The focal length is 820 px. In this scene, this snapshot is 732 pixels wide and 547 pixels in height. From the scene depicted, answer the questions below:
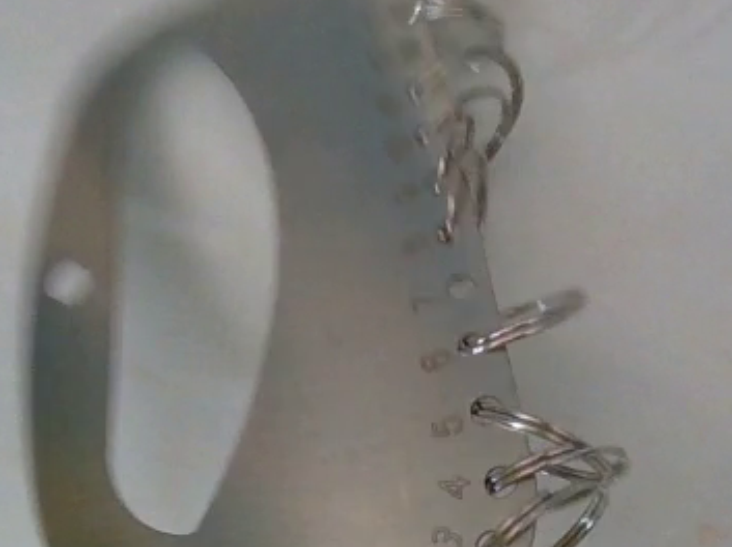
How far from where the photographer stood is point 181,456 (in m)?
0.17

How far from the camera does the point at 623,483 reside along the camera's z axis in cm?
15.7

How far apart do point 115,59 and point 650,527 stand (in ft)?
0.50

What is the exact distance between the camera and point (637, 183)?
6.54 inches

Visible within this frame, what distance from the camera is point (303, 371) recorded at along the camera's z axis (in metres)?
0.17

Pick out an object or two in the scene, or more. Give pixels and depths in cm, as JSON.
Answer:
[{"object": "keys", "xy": [542, 473], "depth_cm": 15.2}]

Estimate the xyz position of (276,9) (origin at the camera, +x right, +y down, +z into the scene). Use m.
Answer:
(-0.019, -0.057, 0.182)

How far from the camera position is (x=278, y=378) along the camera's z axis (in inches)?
6.61

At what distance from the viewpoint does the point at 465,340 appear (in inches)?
6.26

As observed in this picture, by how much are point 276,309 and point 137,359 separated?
0.110ft

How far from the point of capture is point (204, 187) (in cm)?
18.1

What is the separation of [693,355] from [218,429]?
0.10 meters

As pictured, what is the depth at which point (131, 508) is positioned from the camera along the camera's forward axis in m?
0.17

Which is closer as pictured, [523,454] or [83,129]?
[523,454]

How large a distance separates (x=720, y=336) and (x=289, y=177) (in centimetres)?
9.4

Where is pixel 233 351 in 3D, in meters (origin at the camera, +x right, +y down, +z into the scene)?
(-0.028, 0.017, 0.174)

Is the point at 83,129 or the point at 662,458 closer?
the point at 662,458
